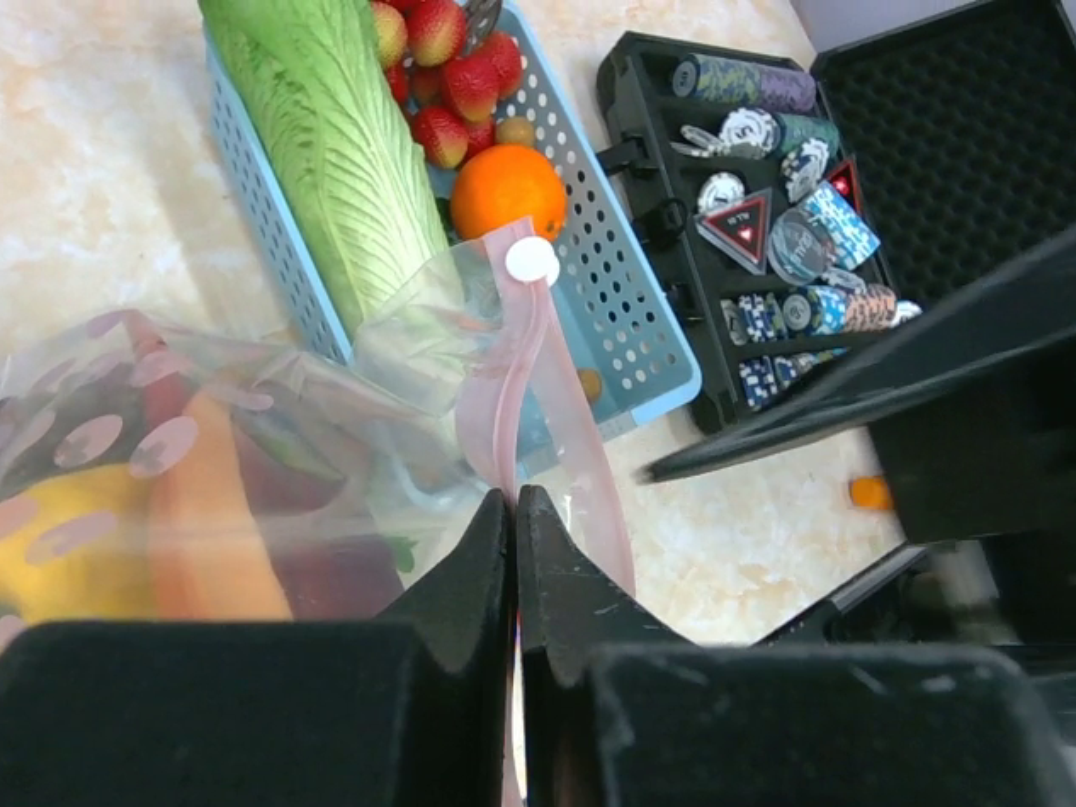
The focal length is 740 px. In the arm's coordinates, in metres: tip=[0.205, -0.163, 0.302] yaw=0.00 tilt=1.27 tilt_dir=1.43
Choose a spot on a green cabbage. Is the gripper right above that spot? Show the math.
Green cabbage: at (293, 43)
Where the gripper would land: (290, 619)
Gap right in the image: about -0.049 m
Gap up in the image: about 0.253 m
Image right, in the arm's axes = (cos(yaw), sin(yaw)) = (cos(0.00), sin(0.00)) = (1.000, 0.000)
Image up, in the arm's axes = (-sin(yaw), cos(yaw)) = (0.000, 1.000)
Move = gap right * image right + gap up * image up = -0.049 * (1.000, 0.000) + 0.253 * (0.000, 1.000) = (-0.049, 0.253) m
Goal = tip + move = (0.205, -0.163) + (-0.049, 0.253) = (0.156, 0.090) m
Distance to move = sqrt((-0.049)^2 + 0.253^2) = 0.258 m
Lined up (within 0.02 m)? 0.258 >= 0.02, so no
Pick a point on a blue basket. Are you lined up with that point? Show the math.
Blue basket: at (619, 323)
Where the gripper would land: (290, 619)
Gap right in the image: about 0.187 m
Gap up in the image: about 0.196 m
Image right, in the arm's axes = (cos(yaw), sin(yaw)) = (cos(0.00), sin(0.00)) = (1.000, 0.000)
Image up, in the arm's axes = (-sin(yaw), cos(yaw)) = (0.000, 1.000)
Move = gap right * image right + gap up * image up = 0.187 * (1.000, 0.000) + 0.196 * (0.000, 1.000) = (0.187, 0.196) m
Goal = tip + move = (0.205, -0.163) + (0.187, 0.196) = (0.392, 0.033) m
Distance to move = sqrt(0.187^2 + 0.196^2) = 0.271 m
Lined up (within 0.02 m)? 0.271 >= 0.02, so no
